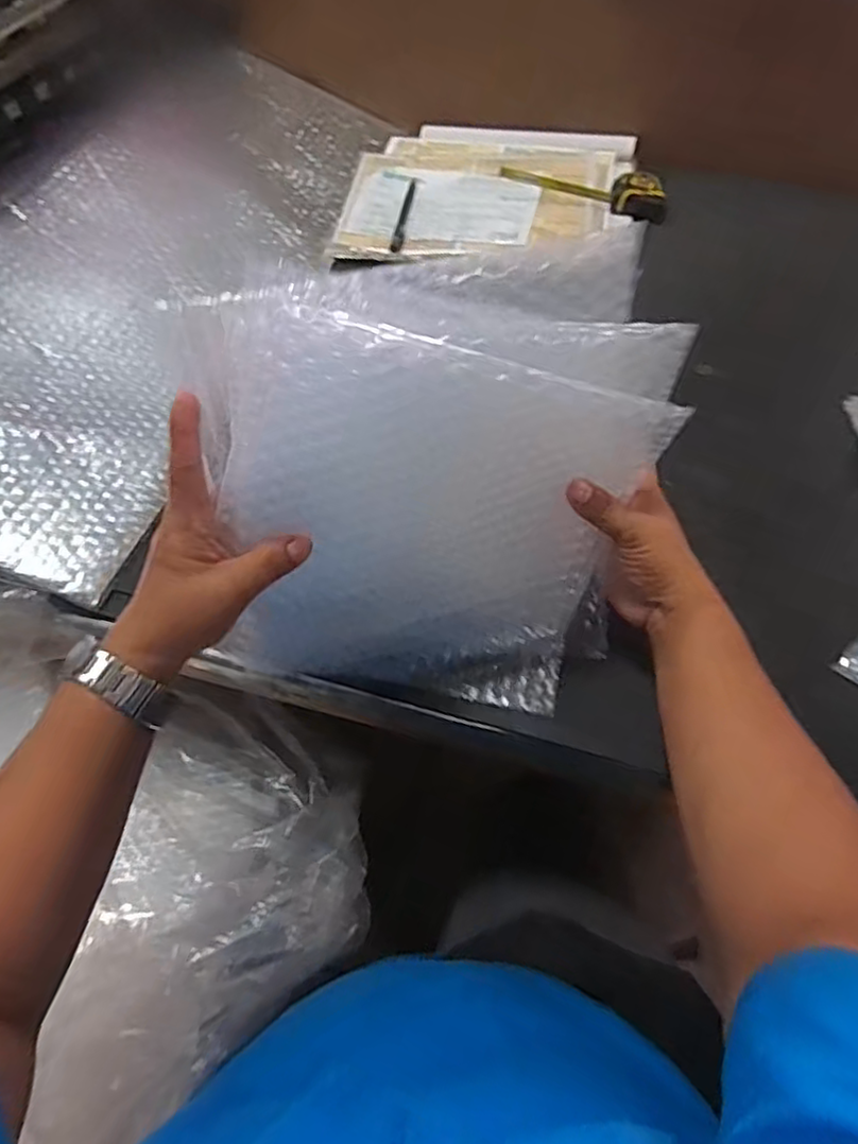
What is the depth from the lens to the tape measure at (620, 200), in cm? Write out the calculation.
Edge pixels: (498, 173), (667, 201)
Physical span across the line of sight ≈ 20.6 cm
Apparent span = √((667 − 498)² + (201 − 173)²) = 171 px
Focal length ≈ 700 px
Depth = focal length × physical span / apparent span = 700 × 20.6 / 171 = 84.3 cm
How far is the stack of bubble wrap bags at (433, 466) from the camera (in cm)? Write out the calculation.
Edge pixels: (169, 334), (697, 334)
Physical span across the line of sight ≈ 31.2 cm
Apparent span = 697 − 169 = 528 px
Depth = focal length × physical span / apparent span = 700 × 31.2 / 528 = 41.4 cm
